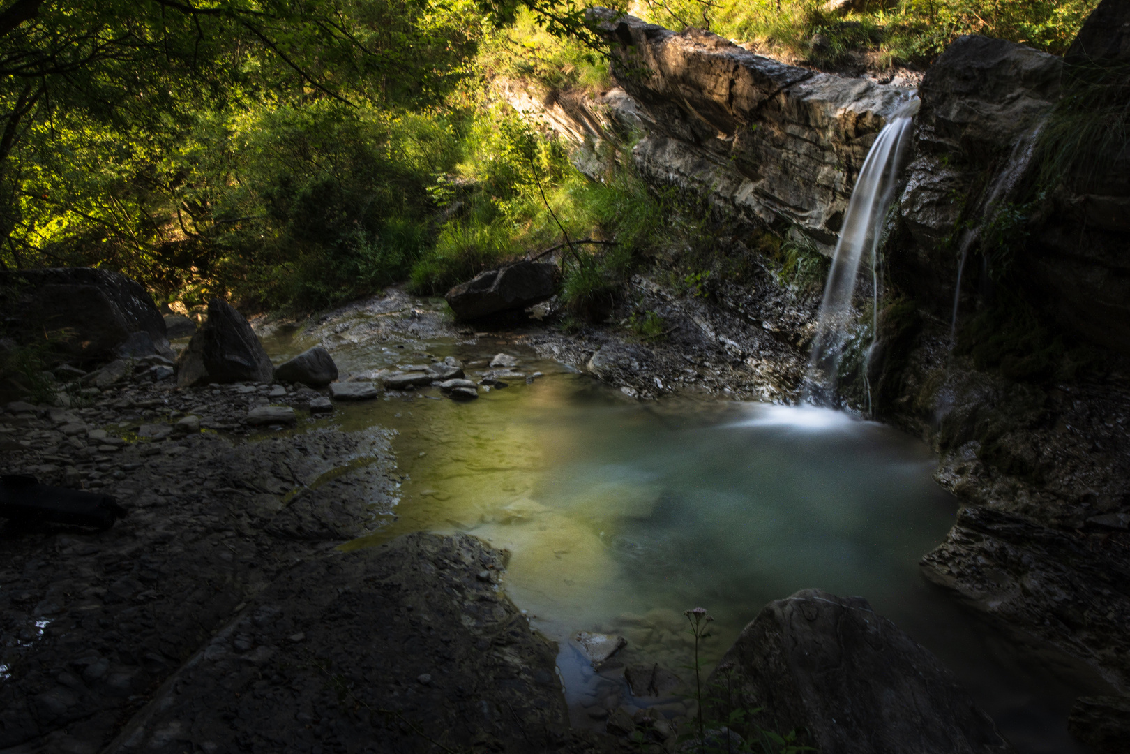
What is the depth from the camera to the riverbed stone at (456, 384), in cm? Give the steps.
Edge pixels: (440, 387), (476, 384)
Physical size parallel to the image plane ≈ 41.9 cm
Size in pixels = √((476 − 440)² + (387 − 384)²) = 36 px
Focal length ≈ 570 px
Depth = focal length × physical size / size in pixels = 570 × 41.9 / 36 = 663.4 cm
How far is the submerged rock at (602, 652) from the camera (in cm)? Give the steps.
Edge pixels: (592, 666), (623, 638)
Physical size parallel to the image plane ≈ 19.8 cm
Size in pixels = √((623 − 592)² + (666 − 638)²) = 42 px
Depth = focal length × physical size / size in pixels = 570 × 19.8 / 42 = 268.7 cm
